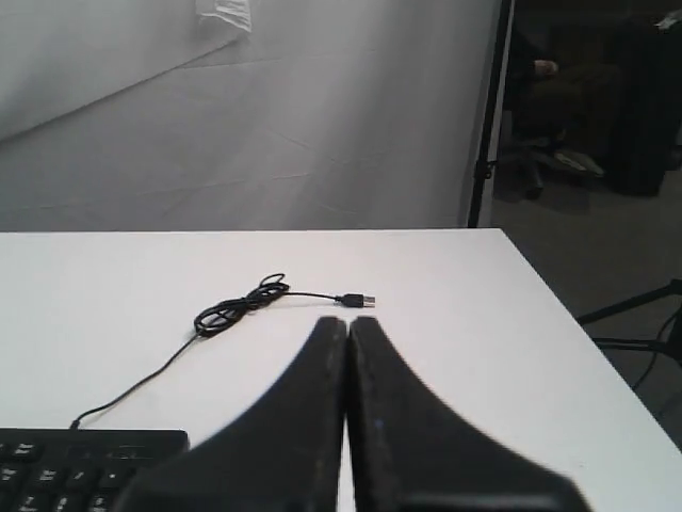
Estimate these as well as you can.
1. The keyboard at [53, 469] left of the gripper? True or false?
true
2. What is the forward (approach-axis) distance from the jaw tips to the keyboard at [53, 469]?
To be level with the keyboard at [53, 469], the gripper must still advance 5.9 inches.
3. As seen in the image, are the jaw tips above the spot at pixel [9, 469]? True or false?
True.
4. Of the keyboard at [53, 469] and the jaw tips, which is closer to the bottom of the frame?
The keyboard at [53, 469] is nearer the bottom of the frame than the jaw tips.
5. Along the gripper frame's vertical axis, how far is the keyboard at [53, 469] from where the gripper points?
The TCP, moving up or down in the tool frame to center on the keyboard at [53, 469], needs to go 6.7 inches down.
